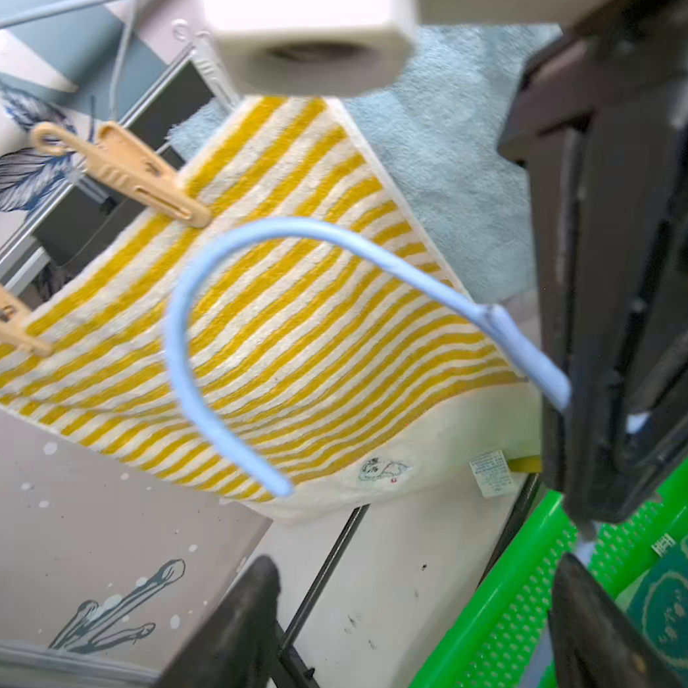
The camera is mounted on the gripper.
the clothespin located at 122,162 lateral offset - 5.2 in left.
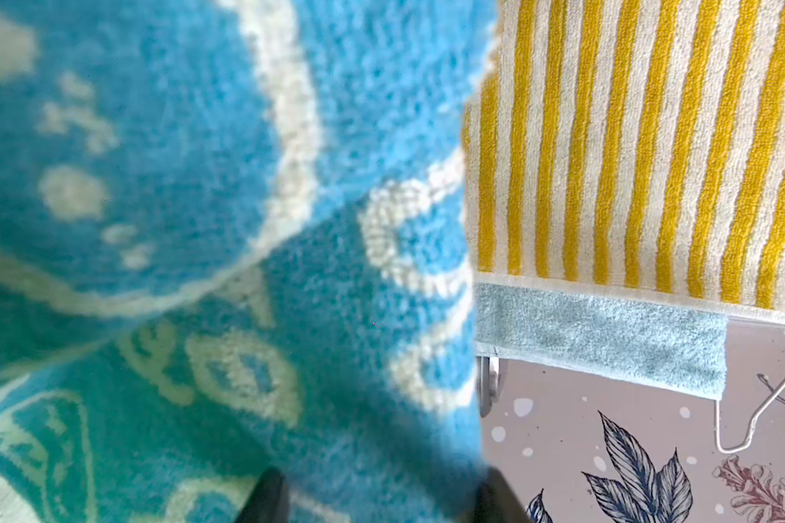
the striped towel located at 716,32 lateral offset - 5.9 in right.
